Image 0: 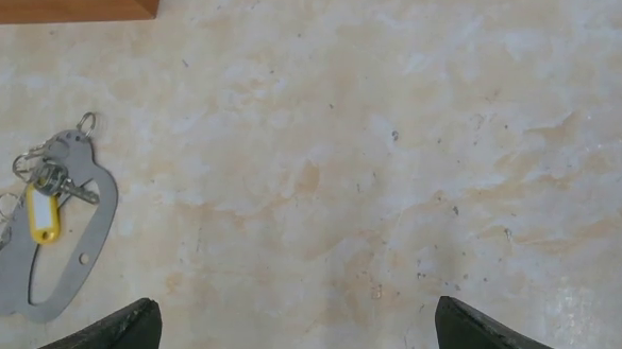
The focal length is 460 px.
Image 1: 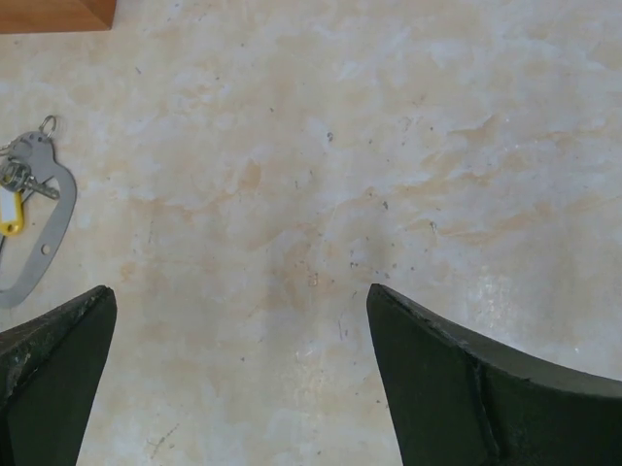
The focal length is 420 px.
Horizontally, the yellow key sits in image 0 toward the left.
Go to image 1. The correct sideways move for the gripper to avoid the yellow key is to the right.
